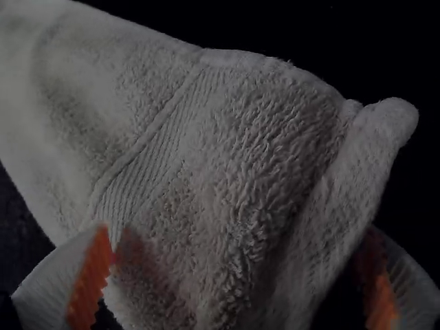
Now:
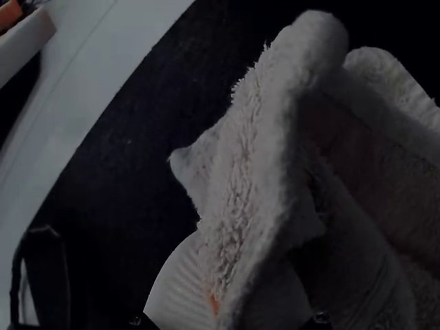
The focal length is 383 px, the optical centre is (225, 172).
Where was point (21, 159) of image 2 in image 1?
out of view
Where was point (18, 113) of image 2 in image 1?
out of view
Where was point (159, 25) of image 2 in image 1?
out of view
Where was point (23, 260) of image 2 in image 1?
out of view
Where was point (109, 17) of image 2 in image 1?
out of view
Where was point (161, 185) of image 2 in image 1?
out of view
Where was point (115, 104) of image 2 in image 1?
out of view
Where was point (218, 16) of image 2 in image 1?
out of view
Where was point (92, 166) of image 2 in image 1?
out of view
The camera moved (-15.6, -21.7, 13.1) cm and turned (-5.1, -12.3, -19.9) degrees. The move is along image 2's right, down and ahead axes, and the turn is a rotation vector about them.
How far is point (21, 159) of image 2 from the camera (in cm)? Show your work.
In image 1: out of view, so can't triangulate
Estimated depth ≈ 50.2 cm
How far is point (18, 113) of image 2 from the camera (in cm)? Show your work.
In image 1: out of view, so can't triangulate
Estimated depth ≈ 57.8 cm
